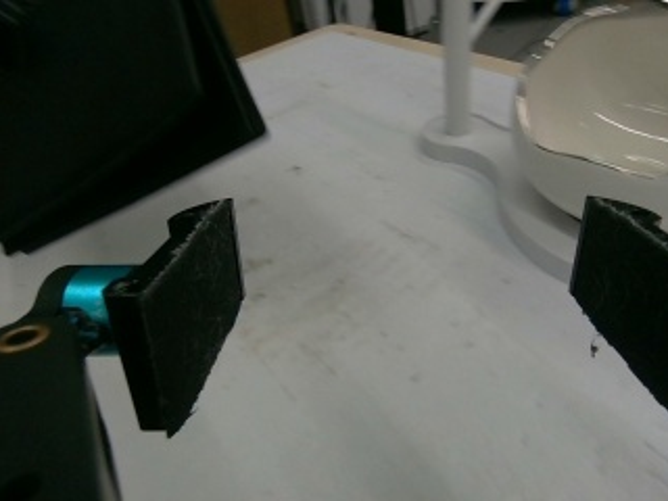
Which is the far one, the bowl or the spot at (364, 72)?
The spot at (364, 72).

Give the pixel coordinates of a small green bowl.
This photo doesn't show any small green bowl.

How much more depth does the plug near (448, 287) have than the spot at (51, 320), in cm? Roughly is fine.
I can't see the plug here.

